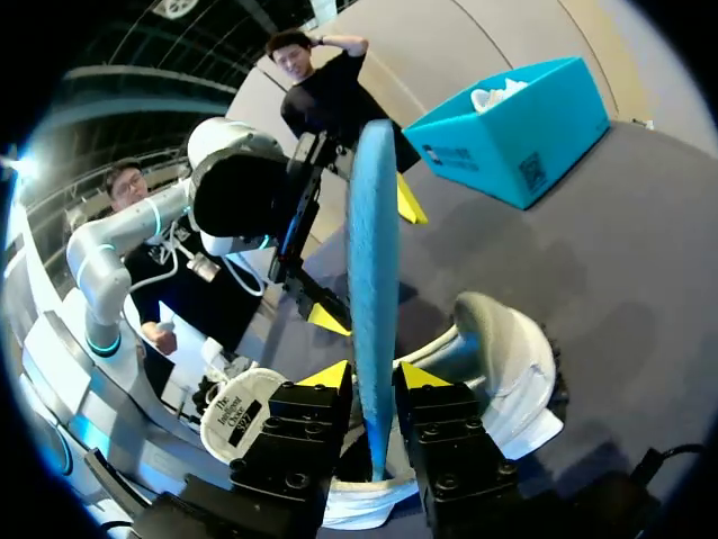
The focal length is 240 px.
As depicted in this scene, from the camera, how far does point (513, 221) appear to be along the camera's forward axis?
0.259 meters

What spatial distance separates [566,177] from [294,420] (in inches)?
15.58

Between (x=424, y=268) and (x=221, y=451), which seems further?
(x=424, y=268)

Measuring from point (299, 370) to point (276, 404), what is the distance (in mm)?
355

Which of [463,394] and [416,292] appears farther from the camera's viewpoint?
[416,292]

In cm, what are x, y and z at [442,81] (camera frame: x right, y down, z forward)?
(55.4, -132.6, 119.4)

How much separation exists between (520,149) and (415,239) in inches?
9.53

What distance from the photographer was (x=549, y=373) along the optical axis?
0.266ft

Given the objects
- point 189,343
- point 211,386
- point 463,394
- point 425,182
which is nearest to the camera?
point 463,394

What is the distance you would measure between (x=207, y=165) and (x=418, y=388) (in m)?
0.180

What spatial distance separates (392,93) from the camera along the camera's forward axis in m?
1.316

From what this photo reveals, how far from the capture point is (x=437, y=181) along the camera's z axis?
0.517 metres

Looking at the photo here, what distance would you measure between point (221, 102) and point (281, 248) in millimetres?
6128

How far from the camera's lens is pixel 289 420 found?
0.070m

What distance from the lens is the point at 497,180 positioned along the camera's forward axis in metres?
0.270

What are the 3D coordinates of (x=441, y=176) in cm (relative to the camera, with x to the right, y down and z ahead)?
(19.2, -22.3, 50.6)

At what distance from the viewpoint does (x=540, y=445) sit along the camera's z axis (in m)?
0.090

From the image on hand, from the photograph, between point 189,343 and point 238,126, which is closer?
point 238,126

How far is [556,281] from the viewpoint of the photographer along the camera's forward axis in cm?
16.7

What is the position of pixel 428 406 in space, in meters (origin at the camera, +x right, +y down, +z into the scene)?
(0.024, 0.049, 0.072)

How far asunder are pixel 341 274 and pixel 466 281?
335mm

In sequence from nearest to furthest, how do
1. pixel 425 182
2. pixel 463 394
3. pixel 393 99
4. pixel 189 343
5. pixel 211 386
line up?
pixel 463 394
pixel 425 182
pixel 393 99
pixel 211 386
pixel 189 343

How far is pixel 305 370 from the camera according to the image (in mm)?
380
